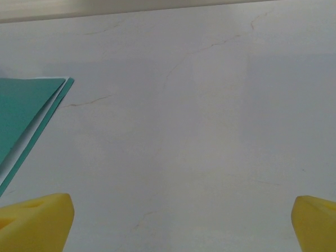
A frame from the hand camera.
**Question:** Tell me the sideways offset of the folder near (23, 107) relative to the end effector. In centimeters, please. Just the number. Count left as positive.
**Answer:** +18.8

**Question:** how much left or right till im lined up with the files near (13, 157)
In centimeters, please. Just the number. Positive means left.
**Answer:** +16.4

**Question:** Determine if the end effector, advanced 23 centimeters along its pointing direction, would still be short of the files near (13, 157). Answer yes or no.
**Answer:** No.

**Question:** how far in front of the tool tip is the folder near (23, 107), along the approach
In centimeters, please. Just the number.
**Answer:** 17.1

